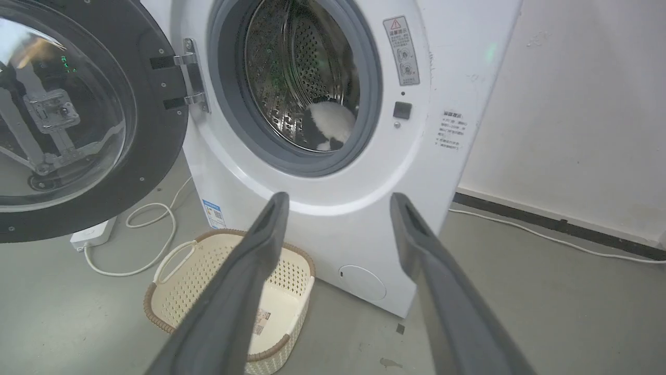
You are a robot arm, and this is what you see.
What is the Euclidean distance between the white power strip located at [91, 236] and the door located at [156, 130]? Answer: 54.8 cm
What depth would a depth sensor at the camera report for the spot at [165, 264]? Answer: 51.2 cm
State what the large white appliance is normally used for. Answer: Washing clothes
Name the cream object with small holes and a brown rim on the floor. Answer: A laundry basket
how far apart the spot at [476, 234] and the spot at [383, 114] Answer: 65.9 cm
Which one is less deep in the scene, the spot at [429, 162] or the white power strip located at [91, 236]? Answer: The spot at [429, 162]
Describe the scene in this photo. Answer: A white front-loading washing machine stands on a grey floor with its round door swung open, and something white lies inside the drum. A cream basket with a brown rim sits on the floor in front of it, near a white power strip and cables. Two grey gripper fingers reach in from the bottom of the view.
